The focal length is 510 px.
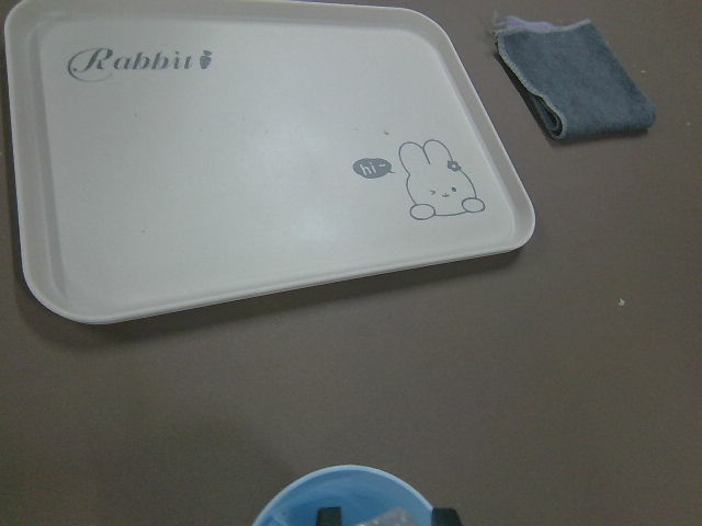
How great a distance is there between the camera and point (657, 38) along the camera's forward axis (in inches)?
21.24

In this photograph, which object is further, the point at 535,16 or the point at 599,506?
the point at 535,16

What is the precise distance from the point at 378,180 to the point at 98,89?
180 millimetres

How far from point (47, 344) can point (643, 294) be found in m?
0.376

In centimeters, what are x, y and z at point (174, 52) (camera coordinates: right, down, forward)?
(-11.5, -14.0, 33.3)

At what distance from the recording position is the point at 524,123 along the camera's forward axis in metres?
0.411

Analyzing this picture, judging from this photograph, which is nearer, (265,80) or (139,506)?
(139,506)

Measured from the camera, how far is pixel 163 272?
0.268 metres

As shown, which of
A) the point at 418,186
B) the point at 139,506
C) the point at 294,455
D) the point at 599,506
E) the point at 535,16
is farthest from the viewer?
the point at 535,16

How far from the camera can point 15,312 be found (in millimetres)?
239

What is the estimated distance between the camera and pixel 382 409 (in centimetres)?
27.2

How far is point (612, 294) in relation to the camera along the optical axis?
1.177 feet

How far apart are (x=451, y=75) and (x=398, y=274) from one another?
0.191m

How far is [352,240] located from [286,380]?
0.095 metres

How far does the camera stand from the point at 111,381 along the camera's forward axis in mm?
239

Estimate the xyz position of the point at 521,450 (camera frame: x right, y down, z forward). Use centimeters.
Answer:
(9.5, 10.4, 28.6)

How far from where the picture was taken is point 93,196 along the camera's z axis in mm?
274

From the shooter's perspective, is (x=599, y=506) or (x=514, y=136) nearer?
(x=599, y=506)

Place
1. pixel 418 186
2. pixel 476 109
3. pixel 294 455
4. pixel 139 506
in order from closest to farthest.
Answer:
pixel 139 506, pixel 294 455, pixel 418 186, pixel 476 109

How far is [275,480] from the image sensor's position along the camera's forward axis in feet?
0.792

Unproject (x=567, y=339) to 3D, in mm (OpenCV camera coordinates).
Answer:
(140, 47, 329)

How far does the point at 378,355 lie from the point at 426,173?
0.455 ft

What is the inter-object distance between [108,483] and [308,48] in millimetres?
304
